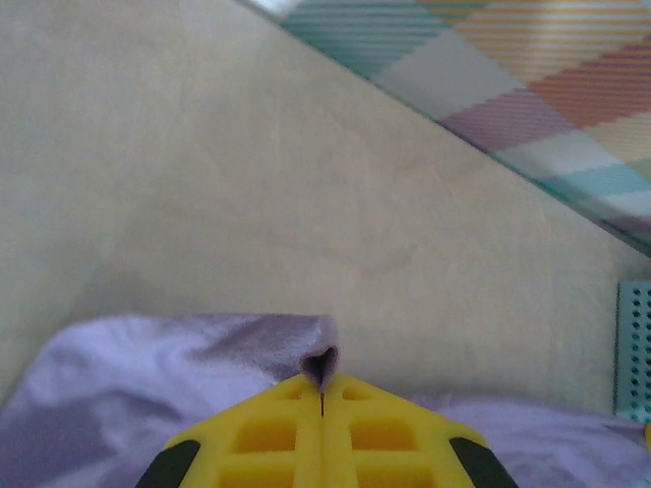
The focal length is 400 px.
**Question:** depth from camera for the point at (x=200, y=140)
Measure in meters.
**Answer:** Approx. 0.254 m

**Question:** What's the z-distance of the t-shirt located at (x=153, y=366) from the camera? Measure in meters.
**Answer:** Approx. 0.220 m

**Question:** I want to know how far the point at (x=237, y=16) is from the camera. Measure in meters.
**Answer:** Approx. 0.268 m

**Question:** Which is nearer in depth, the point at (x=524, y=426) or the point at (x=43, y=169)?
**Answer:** The point at (x=43, y=169)

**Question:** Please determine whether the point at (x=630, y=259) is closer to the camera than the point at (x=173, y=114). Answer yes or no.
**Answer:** No

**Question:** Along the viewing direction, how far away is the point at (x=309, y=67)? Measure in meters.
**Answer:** Approx. 0.297 m

